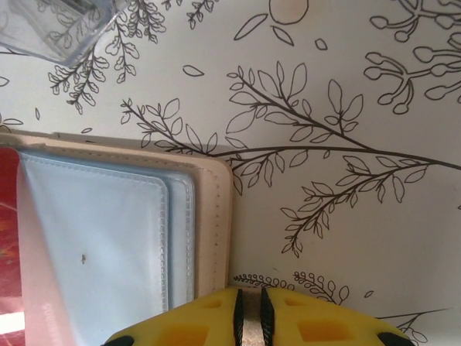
- Please find the distance between the card holder at pixel (214, 224) and the gripper's fingertips. (Unit: centimetres) Reply in plain English.
- 3cm.
